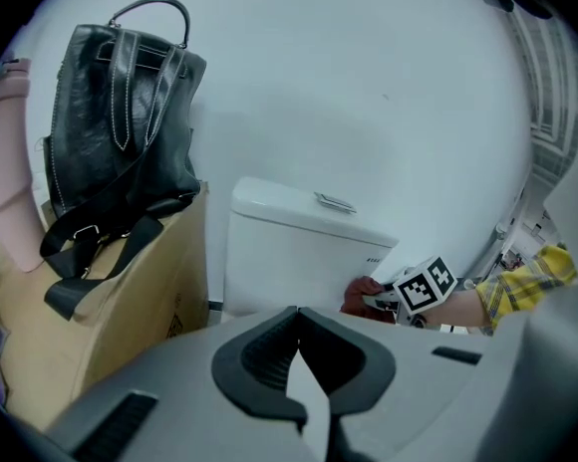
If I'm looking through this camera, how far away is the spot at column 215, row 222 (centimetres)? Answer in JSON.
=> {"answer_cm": 44}
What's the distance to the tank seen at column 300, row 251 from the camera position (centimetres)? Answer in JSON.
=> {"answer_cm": 26}
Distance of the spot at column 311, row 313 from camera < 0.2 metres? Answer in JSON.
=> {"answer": true}
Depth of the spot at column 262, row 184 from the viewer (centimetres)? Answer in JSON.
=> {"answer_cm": 28}
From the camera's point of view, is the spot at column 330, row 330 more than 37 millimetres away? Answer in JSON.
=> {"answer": true}
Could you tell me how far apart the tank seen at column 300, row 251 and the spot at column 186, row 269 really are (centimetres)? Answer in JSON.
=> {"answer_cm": 28}
